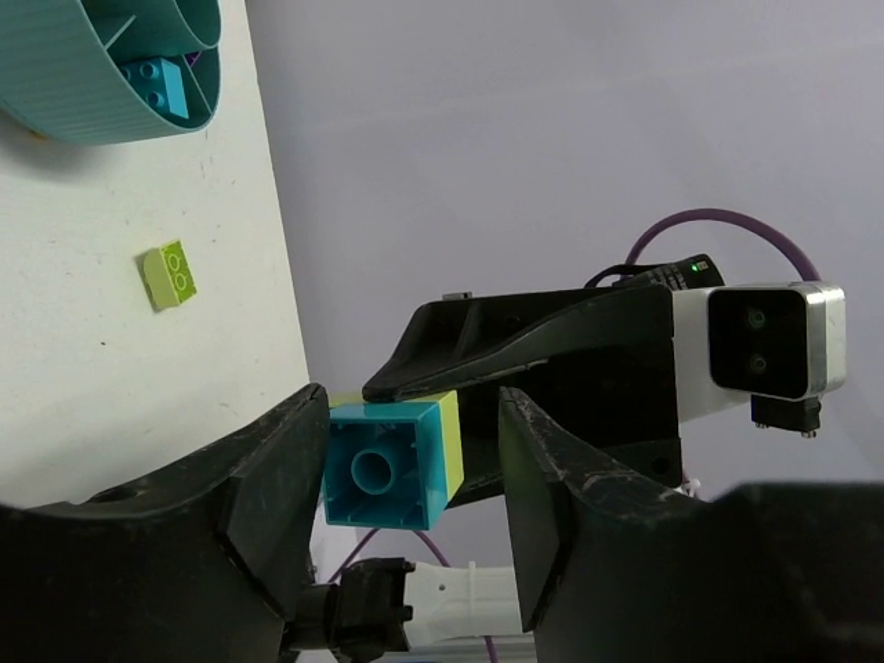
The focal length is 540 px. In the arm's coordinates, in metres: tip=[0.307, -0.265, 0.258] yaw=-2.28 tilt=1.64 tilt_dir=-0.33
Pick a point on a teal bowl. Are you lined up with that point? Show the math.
Teal bowl: pixel (65, 90)
Where the gripper would land, going straight down: (400, 399)
Gap right in the picture ~ -0.097 m
Gap up in the picture ~ 0.179 m
Picture right, in the arm's axes = (cos(yaw), sin(yaw)) = (cos(-2.28), sin(-2.28)) = (-0.651, -0.759)
Picture up, in the arm's axes = (-sin(yaw), cos(yaw)) = (0.759, -0.651)
Move = gap right * picture right + gap up * picture up = -0.097 * (-0.651, -0.759) + 0.179 * (0.759, -0.651) = (0.199, -0.043) m
Goal = tip + move = (0.307, -0.265) + (0.199, -0.043) = (0.506, -0.308) m
Length of the move = sqrt(0.199**2 + (-0.043)**2) = 0.204 m
Lined up (within 0.02 m)? 0.204 >= 0.02, so no
